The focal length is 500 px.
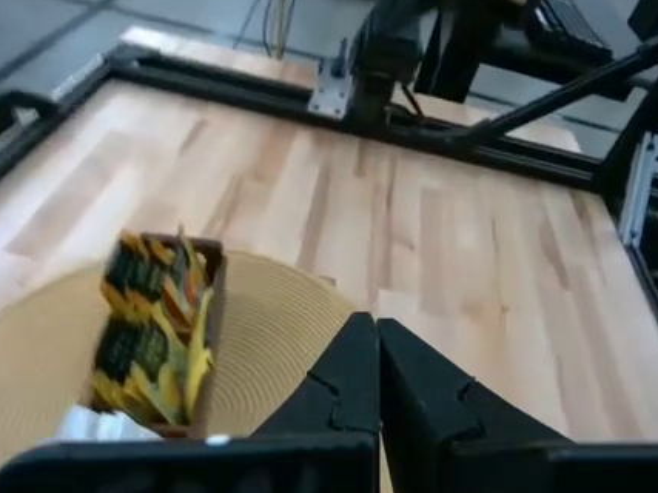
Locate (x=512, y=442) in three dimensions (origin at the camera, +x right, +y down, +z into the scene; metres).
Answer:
(0.021, 0.023, 0.057)

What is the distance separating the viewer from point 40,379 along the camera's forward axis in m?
0.375

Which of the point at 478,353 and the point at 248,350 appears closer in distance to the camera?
the point at 248,350

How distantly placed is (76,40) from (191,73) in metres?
2.195

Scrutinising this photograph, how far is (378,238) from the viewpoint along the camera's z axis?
562 mm

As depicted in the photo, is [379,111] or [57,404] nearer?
[57,404]

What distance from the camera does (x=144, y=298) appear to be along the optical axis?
35.2 cm

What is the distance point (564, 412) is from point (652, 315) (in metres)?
0.205

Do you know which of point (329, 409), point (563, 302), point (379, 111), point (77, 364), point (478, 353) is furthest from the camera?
point (379, 111)

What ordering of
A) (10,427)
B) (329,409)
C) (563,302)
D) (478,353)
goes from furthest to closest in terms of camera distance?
(563,302), (478,353), (10,427), (329,409)

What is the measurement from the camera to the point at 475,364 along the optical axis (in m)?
0.459

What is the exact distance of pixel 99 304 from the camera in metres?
0.432

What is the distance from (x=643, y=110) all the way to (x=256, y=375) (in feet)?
1.998

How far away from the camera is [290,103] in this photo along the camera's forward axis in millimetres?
706

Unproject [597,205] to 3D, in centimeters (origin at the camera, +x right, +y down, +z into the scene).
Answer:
(37.8, -5.8, 69.5)

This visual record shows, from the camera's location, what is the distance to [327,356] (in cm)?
8.5

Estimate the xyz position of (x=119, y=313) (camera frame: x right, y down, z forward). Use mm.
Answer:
(-142, 45, 338)

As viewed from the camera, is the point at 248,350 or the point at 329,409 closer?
the point at 329,409

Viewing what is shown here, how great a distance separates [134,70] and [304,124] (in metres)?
0.246

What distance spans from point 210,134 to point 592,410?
0.530 metres

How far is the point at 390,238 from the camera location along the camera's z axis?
22.28 inches

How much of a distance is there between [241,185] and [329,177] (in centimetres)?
11.2

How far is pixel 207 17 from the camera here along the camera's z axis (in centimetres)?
297.2
